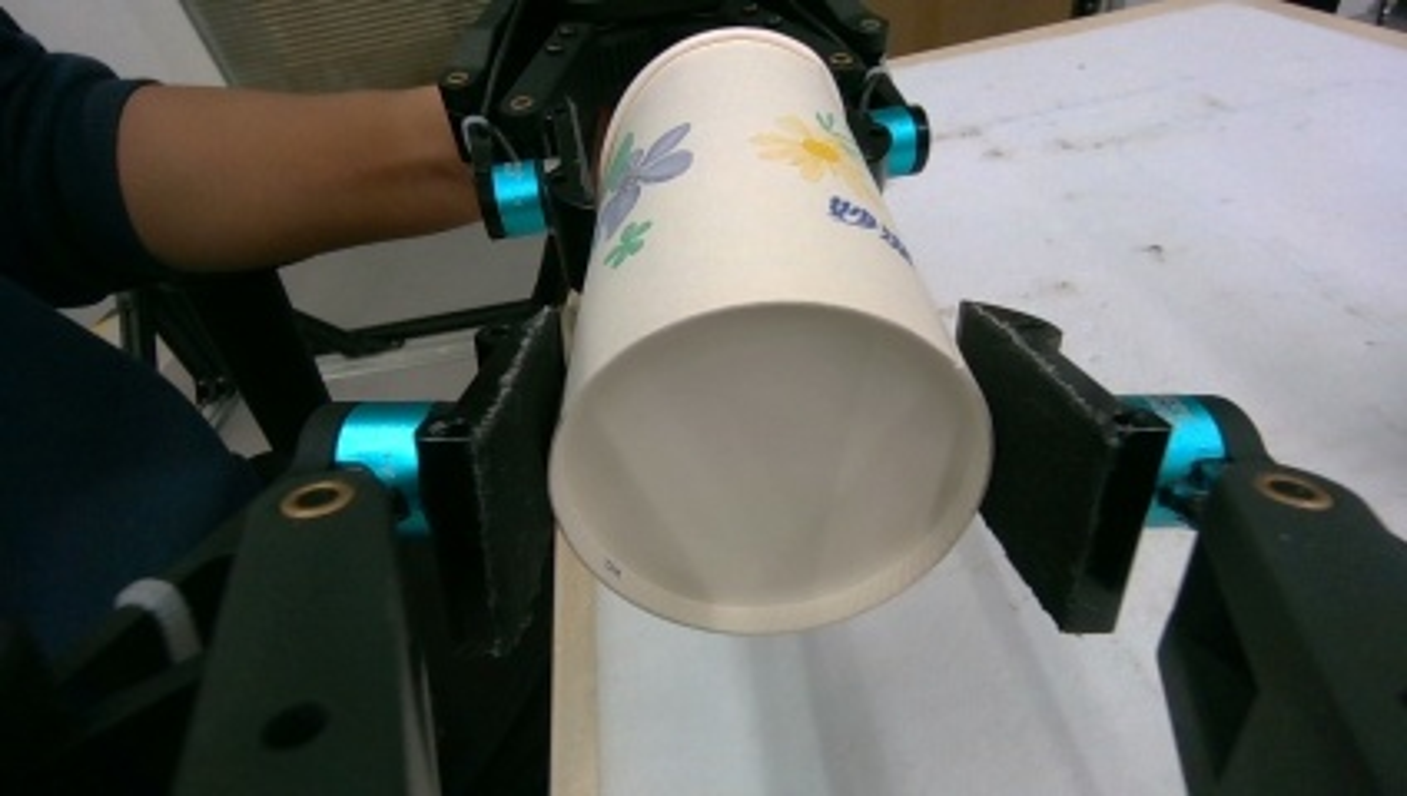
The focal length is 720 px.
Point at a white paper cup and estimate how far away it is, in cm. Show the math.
Position in the image: (774, 439)
Edge pixels: (562, 425), (908, 263)
Size in the image = √((908 - 562)² + (425 - 263)²) = 382 px
Real size ≈ 4.3 cm
Distance = focal length · real size / size in the image = 720 · 4.3 / 382 = 8.1 cm
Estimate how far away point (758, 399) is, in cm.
7.5
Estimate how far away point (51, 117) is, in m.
0.312
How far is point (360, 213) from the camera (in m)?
0.335
